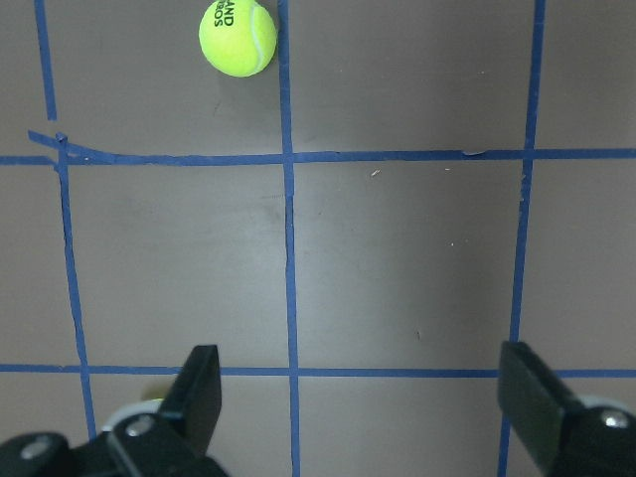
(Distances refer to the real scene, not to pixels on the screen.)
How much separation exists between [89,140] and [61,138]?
0.030 meters

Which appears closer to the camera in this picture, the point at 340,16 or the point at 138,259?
the point at 340,16

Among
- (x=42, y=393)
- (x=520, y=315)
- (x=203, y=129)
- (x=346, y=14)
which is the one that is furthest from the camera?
(x=42, y=393)

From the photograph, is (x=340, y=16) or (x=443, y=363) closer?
(x=340, y=16)

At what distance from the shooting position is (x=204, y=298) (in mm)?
505

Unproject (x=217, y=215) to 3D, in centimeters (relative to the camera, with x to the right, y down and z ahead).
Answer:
(-11.4, -2.3, 48.4)

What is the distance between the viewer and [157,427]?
3.88 inches

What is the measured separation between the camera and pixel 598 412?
102 mm

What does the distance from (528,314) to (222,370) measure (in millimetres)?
340

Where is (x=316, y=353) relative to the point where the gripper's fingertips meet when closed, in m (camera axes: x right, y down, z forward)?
(-0.022, 0.090, 0.355)

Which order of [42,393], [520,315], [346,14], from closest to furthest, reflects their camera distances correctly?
[346,14] < [520,315] < [42,393]

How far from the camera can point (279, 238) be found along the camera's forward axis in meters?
0.487

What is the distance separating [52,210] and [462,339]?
45.9 cm

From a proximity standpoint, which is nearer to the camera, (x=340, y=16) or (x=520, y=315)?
(x=340, y=16)

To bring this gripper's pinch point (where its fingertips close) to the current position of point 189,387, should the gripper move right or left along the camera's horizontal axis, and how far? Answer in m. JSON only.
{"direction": "left", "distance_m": 0.046}

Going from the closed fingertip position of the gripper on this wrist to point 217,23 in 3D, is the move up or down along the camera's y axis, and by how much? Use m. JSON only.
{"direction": "up", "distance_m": 0.216}

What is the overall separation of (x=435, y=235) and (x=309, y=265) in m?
0.135

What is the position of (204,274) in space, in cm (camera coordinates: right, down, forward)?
(-13.1, 4.1, 49.9)

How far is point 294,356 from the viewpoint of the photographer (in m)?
0.516

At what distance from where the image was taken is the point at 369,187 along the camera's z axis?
1.547 ft

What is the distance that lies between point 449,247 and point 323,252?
0.430 feet

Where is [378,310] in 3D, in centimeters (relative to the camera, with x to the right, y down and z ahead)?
(5.6, 7.9, 50.0)

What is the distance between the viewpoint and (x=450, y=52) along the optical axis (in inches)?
17.35

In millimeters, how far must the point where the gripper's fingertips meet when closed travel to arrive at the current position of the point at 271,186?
335

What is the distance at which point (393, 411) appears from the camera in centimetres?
52.6

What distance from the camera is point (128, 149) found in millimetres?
472

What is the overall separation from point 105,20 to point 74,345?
348 millimetres
